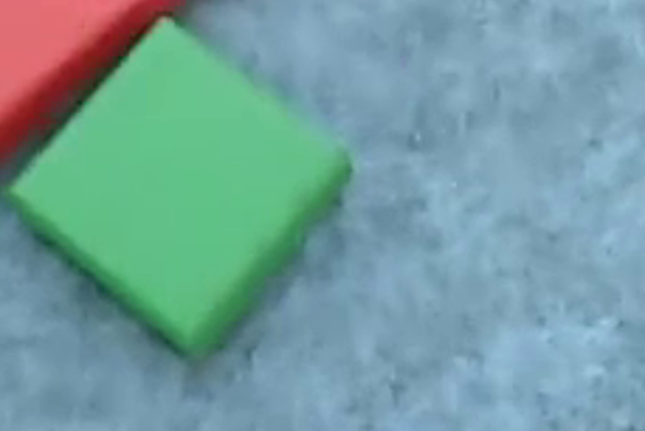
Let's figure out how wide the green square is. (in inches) Around 1.5in.
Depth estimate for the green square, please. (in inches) Around 7.0in.
